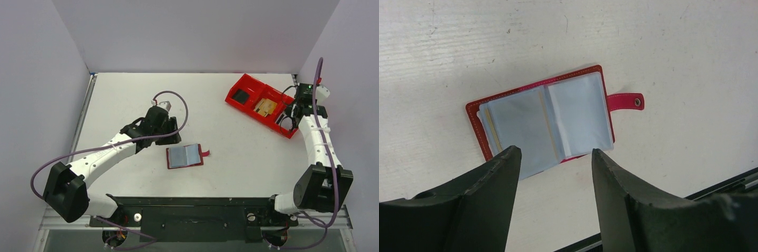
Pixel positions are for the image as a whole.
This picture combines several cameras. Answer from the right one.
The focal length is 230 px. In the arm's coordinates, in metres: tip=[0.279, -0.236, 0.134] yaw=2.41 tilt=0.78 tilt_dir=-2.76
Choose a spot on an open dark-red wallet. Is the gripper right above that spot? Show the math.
Open dark-red wallet: pixel (543, 123)
Spot straight below the gripper: (517, 121)
Error right in the picture ≈ 0.030 m
Error up in the picture ≈ -0.004 m
Picture right, in the arm's axes = (cos(yaw), sin(yaw)) = (cos(2.41), sin(2.41)) = (-0.744, 0.668)
Picture up, in the arm's axes = (-sin(yaw), cos(yaw)) = (-0.668, -0.744)
Move = error right × picture right + error up × picture up = 0.030 × (-0.744, 0.668) + (-0.004) × (-0.668, -0.744) = (-0.020, 0.023) m
Goal = tip + move = (0.279, -0.236) + (-0.020, 0.023) = (0.259, -0.213) m
Distance to move = √((-0.020)² + 0.023²) = 0.030 m
Lined up (within 0.02 m)? 0.030 ≥ 0.02, so no
